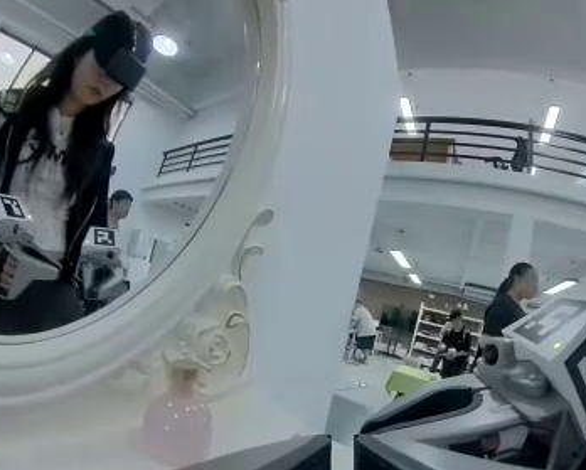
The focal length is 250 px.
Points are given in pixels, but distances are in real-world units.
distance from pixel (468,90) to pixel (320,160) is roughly 4.85 metres
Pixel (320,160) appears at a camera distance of 0.56 metres.
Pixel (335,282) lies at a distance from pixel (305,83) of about 0.49 metres.
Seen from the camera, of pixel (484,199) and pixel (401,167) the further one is pixel (401,167).
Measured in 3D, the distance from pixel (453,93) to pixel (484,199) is 2.87 metres.
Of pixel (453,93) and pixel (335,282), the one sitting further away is pixel (453,93).
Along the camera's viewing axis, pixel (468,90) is 3.67 metres out.
